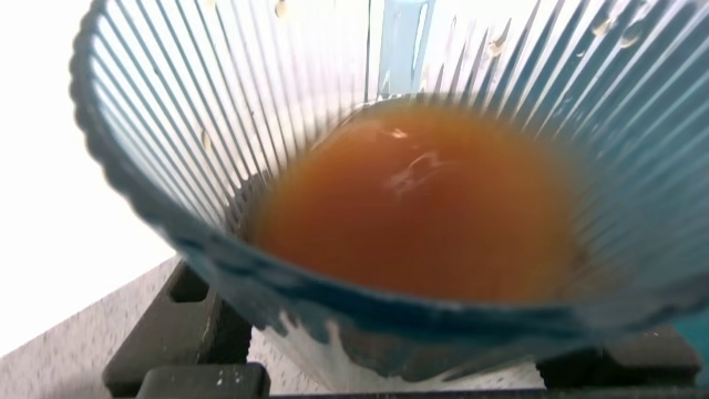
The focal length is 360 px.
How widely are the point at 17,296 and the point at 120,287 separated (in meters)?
0.07

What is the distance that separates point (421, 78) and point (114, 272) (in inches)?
12.27

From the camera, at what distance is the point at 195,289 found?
0.09 metres

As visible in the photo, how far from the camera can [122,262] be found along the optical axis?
12.41 inches

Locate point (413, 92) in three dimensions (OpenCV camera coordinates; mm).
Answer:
(32, -51, 173)

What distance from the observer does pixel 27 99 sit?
0.21m

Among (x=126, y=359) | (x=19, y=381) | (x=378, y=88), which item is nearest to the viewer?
(x=126, y=359)

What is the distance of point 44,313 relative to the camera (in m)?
0.32

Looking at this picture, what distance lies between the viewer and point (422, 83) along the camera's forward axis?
0.562ft

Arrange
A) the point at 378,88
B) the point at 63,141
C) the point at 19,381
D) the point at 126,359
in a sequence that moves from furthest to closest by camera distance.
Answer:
the point at 19,381 > the point at 63,141 > the point at 378,88 > the point at 126,359

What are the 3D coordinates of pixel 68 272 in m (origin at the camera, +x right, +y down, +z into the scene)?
(-0.237, 0.063, 0.300)

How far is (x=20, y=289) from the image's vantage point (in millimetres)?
293

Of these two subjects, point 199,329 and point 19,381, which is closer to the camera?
point 199,329

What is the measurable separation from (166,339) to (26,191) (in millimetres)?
253

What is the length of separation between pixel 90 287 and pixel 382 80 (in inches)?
12.59

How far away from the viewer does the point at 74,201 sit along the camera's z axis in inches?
10.34

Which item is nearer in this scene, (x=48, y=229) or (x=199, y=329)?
(x=199, y=329)

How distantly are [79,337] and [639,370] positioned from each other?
39.5 cm

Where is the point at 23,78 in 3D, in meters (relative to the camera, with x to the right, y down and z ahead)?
(-0.185, -0.069, 0.202)

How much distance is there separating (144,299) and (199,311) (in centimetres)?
28.5

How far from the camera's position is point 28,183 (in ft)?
0.79

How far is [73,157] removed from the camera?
24.2 cm
